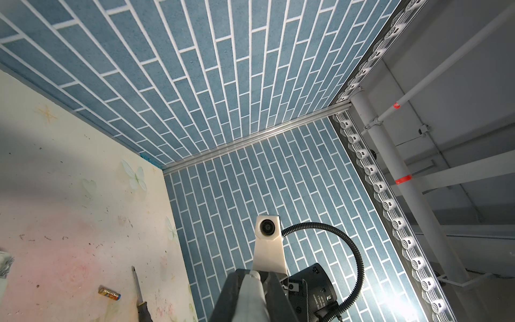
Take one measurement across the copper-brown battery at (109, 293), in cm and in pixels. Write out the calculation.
Real size ≈ 4.2 cm
Endpoints: (98, 289), (120, 297)
Apparent size = √((120 - 98)² + (297 - 289)²) = 23 px
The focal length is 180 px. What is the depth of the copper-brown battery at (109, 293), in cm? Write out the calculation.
Distance = focal length · real size / apparent size = 180 · 4.2 / 23 = 32.9 cm
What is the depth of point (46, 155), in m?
0.30
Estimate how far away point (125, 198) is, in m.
0.47
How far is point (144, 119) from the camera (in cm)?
52.3
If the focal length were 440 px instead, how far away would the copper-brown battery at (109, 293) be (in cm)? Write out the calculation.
Distance = focal length · real size / apparent size = 440 · 4.2 / 23 = 80.3 cm
